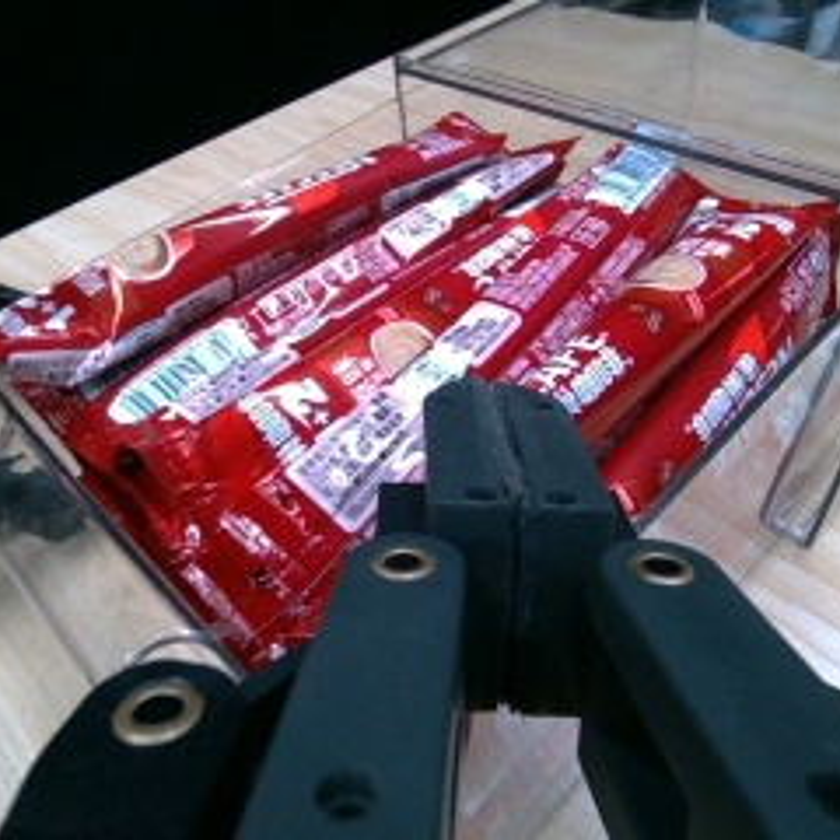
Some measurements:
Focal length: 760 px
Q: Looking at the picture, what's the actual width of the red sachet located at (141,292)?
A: 1.9 cm
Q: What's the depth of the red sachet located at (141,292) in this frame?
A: 16.0 cm
